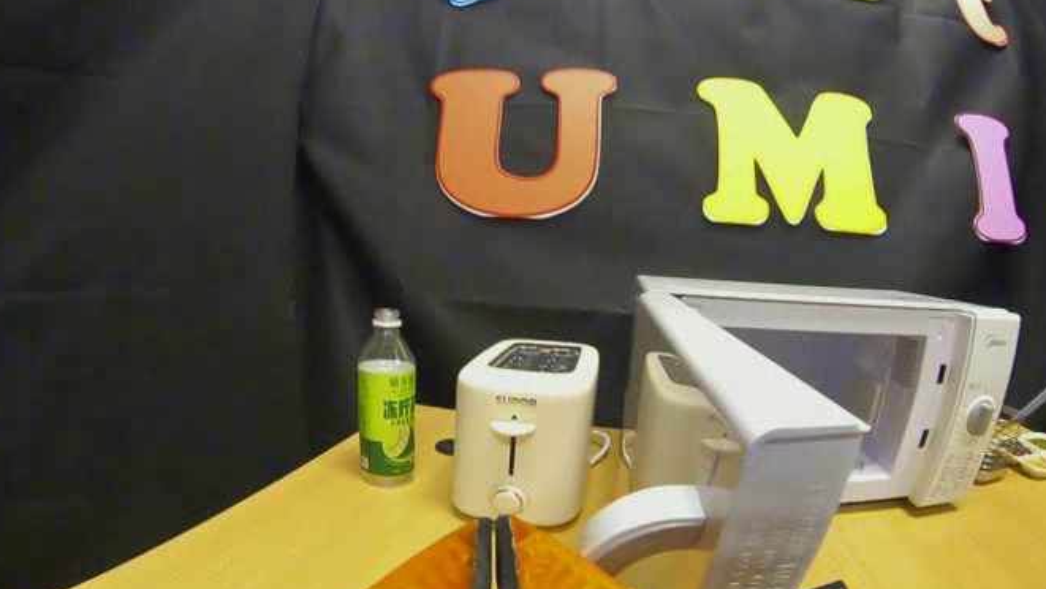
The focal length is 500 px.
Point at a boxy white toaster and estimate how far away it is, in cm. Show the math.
Location: (529, 380)
Edges: (456, 424), (590, 437)
Size in the image = √((590 - 456)² + (437 - 424)²) = 135 px
Physical size ≈ 11.7 cm
Distance from the camera = focal length × physical size / size in the image = 500 × 11.7 / 135 = 43.3 cm
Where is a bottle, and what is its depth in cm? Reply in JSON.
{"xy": [388, 376], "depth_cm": 47.3}
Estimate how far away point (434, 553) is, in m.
0.121
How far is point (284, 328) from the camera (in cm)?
79.8
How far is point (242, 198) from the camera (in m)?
0.714
